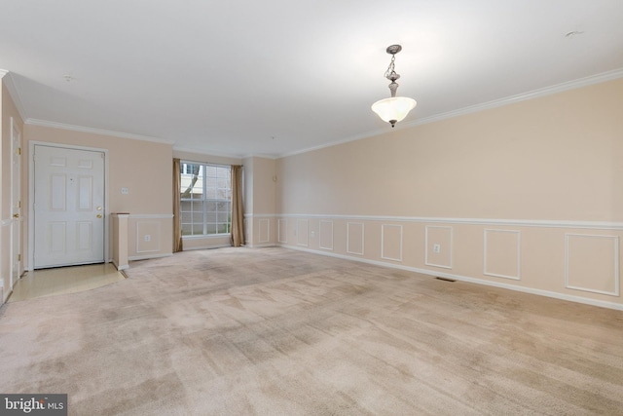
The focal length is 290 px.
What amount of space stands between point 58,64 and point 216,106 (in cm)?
170

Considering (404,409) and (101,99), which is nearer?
(404,409)

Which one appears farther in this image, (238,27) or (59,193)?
(59,193)

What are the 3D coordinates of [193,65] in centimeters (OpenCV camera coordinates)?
(-120, -144, 291)

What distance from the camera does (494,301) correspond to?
10.7 feet

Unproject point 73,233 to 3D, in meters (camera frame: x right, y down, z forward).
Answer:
(-4.23, 0.45, 5.12)

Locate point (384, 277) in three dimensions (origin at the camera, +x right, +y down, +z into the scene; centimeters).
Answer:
(110, 105, 438)

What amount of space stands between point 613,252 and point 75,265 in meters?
7.74

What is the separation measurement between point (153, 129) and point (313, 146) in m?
3.27

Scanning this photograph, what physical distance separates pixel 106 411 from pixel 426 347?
2066mm

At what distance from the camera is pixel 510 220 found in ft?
12.4

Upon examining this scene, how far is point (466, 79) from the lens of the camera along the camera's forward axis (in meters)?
3.21

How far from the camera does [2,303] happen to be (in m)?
3.08

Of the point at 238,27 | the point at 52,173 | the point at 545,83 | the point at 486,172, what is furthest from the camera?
the point at 52,173

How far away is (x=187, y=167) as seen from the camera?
7.13 metres

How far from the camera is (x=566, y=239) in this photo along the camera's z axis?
338cm

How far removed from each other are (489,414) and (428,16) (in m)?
2.60

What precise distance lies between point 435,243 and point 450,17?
3232mm

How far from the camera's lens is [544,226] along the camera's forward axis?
11.6ft

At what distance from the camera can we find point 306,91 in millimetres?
3553

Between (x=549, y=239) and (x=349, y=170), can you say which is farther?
(x=349, y=170)

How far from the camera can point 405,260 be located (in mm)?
4895

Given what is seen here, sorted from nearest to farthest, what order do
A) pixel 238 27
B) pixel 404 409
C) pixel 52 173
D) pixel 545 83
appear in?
pixel 404 409, pixel 238 27, pixel 545 83, pixel 52 173
